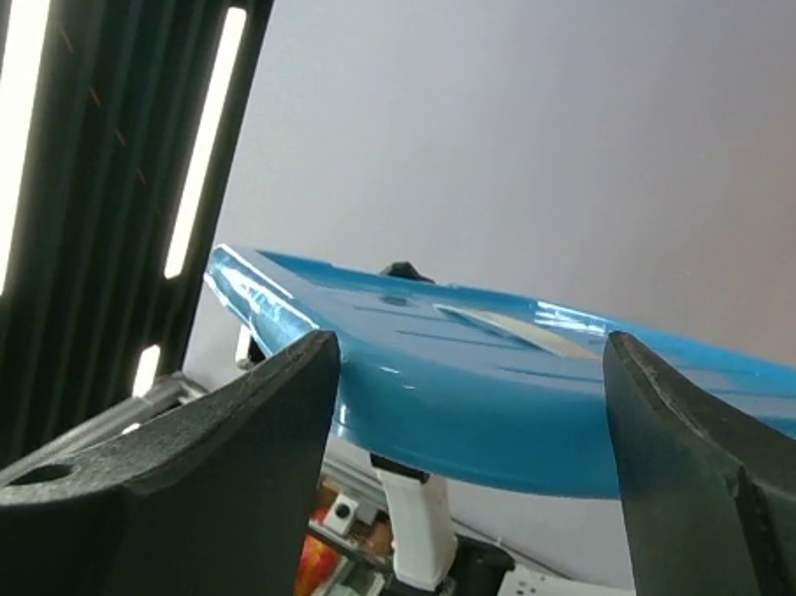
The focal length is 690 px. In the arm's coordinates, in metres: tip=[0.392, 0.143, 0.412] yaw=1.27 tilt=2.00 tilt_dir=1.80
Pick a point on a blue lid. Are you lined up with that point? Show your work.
Blue lid: at (471, 384)
Spot straight below the gripper: (580, 404)
Gap right in the picture ≈ -0.007 m
Gap up in the picture ≈ 0.009 m
Picture right, in the arm's axes = (cos(yaw), sin(yaw)) = (cos(1.27), sin(1.27)) = (0.296, 0.955)
Picture up, in the arm's axes = (-sin(yaw), cos(yaw)) = (-0.955, 0.296)
Move = gap right × picture right + gap up × picture up = -0.007 × (0.296, 0.955) + 0.009 × (-0.955, 0.296) = (-0.011, -0.004) m
Goal = tip + move = (0.392, 0.143) + (-0.011, -0.004) = (0.381, 0.139) m
Length of the move = √((-0.011)² + (-0.004)²) = 0.012 m
Lined up (within 0.02 m)? 0.012 < 0.02, so yes
